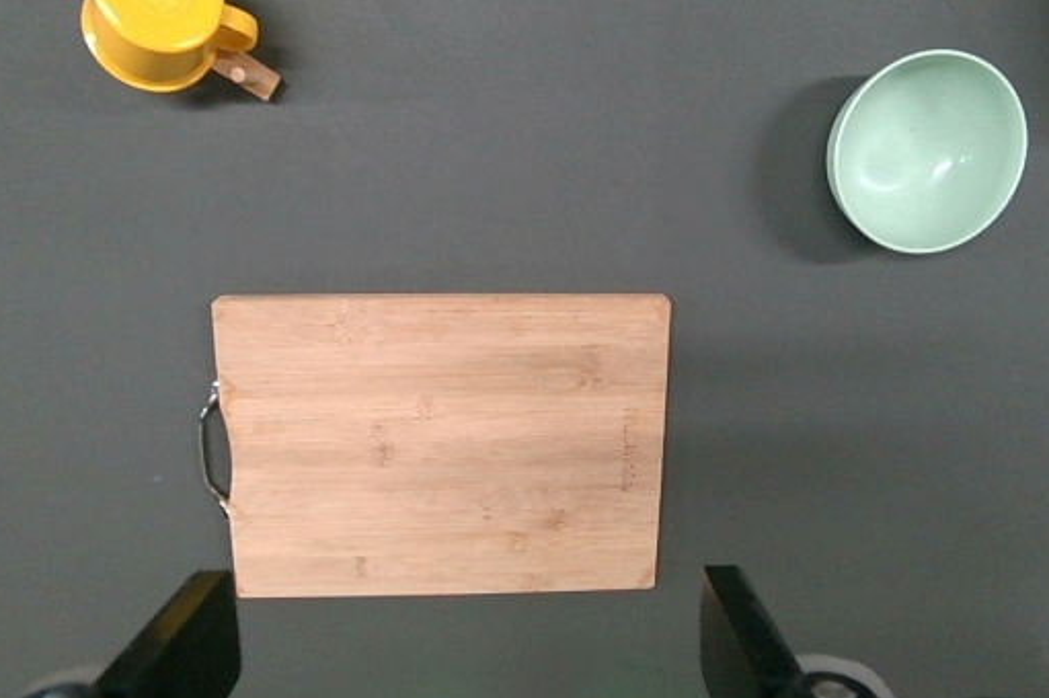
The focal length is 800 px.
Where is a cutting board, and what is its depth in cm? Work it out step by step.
Pixel: (442, 444)
Opposite edges: (228, 445), (664, 445)
Size in pixels = 664 - 228 = 436 px
Physical size ~ 32.9 cm
Distance from the camera = focal length * physical size / size in pixels = 800 * 32.9 / 436 = 60.4 cm
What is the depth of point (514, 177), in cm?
57.3
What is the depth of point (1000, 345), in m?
0.624
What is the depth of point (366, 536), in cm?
61.8
